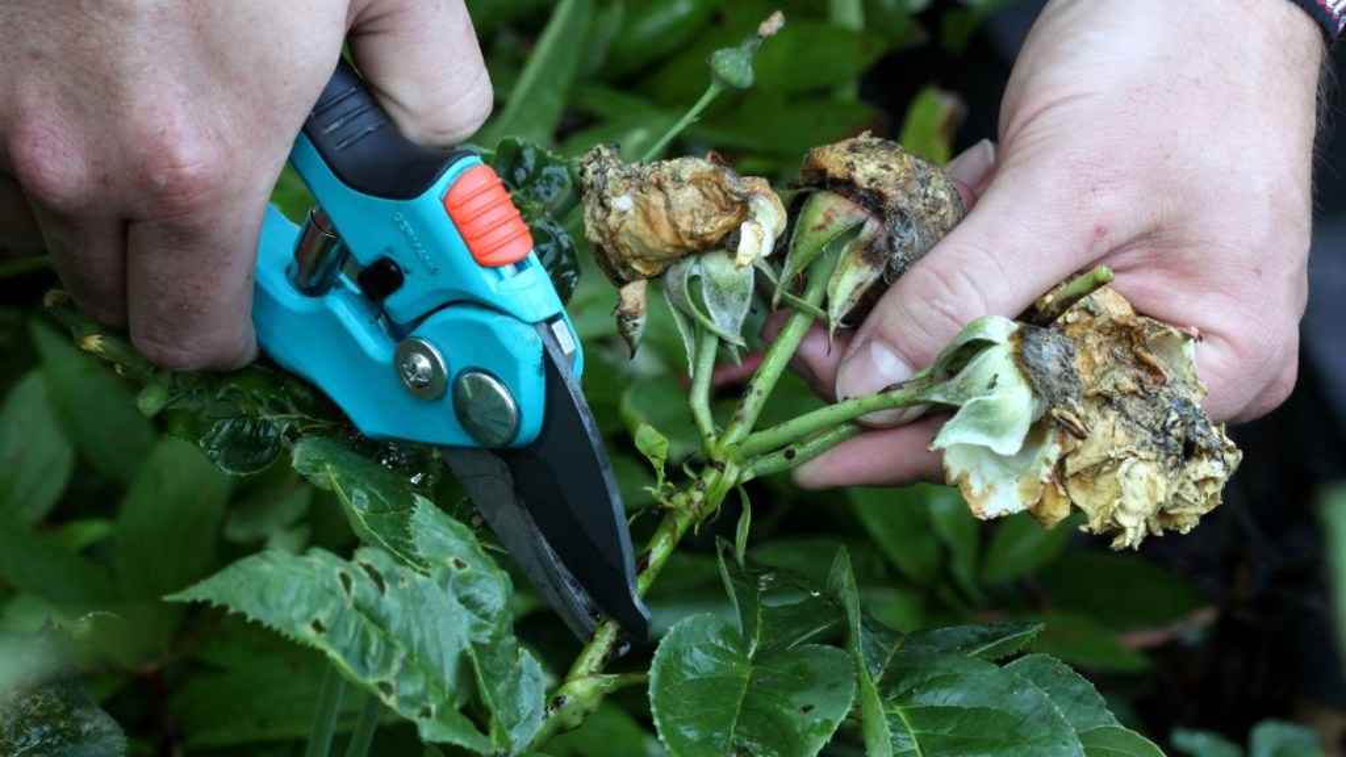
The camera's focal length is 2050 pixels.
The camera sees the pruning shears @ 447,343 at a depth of 527 mm.
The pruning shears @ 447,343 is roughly 63 mm across.
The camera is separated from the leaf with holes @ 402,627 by 442 mm.
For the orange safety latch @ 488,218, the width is 15 mm.
